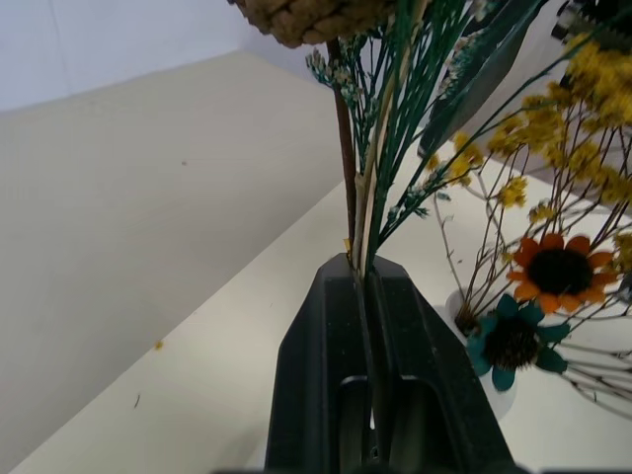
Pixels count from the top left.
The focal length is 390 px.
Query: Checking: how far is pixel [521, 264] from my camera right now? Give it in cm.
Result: Roughly 16.3 centimeters.
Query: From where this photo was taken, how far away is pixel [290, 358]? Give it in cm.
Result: It's roughly 6.7 centimeters from the lens.
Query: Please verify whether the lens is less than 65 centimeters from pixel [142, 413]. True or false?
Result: true
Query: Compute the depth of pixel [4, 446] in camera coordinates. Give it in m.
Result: Approximately 0.242 meters.
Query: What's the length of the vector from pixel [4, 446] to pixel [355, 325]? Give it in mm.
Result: Close to 291 millimeters.
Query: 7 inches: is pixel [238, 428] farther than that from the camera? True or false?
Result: true
